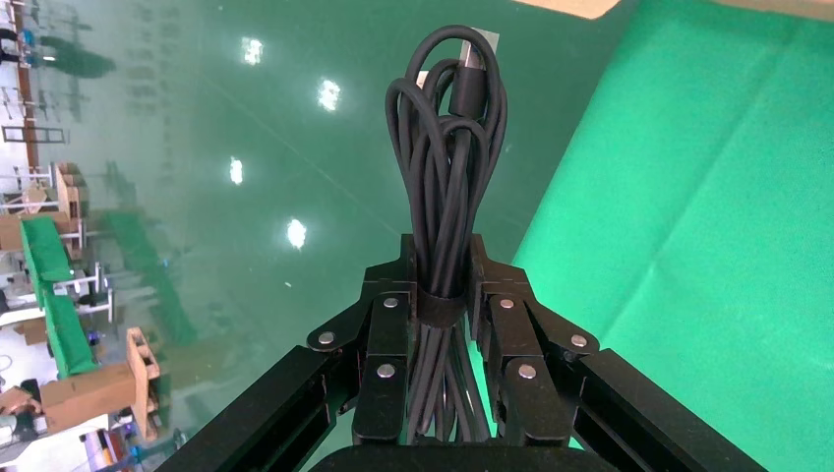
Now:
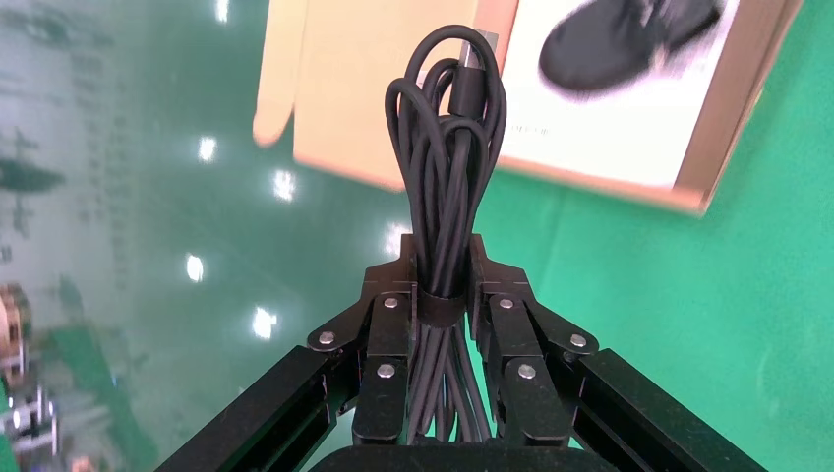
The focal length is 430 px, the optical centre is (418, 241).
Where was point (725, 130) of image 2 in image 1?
out of view
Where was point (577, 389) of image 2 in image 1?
on the gripper
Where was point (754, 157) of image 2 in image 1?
out of view
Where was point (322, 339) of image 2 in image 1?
on the gripper
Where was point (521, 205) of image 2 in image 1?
[715, 52]
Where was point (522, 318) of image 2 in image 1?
on the gripper
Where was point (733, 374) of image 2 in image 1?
out of view
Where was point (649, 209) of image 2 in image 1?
out of view
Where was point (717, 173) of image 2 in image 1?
out of view
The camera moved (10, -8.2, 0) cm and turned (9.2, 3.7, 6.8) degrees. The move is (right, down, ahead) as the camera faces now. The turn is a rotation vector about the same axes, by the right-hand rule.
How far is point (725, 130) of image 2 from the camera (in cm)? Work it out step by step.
In image 1: out of view, so can't triangulate
Depth ≈ 26.0 cm
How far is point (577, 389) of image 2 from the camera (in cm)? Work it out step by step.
In image 1: it moves with the camera, so can't triangulate
Depth ≈ 10.4 cm
